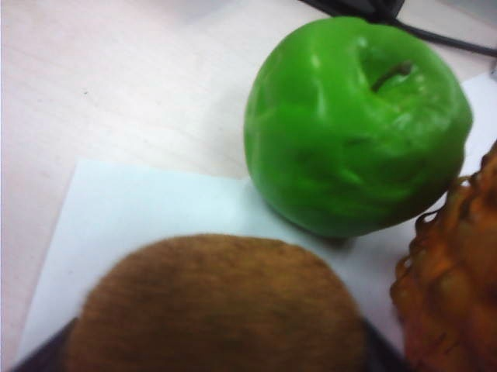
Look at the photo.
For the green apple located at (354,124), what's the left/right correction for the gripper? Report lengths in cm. 3.7 centimetres to the right
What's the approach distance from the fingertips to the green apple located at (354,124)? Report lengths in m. about 0.032 metres
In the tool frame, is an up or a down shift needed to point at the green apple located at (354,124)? up
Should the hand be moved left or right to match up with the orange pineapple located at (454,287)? right
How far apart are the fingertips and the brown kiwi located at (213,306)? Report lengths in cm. about 2.1 centimetres
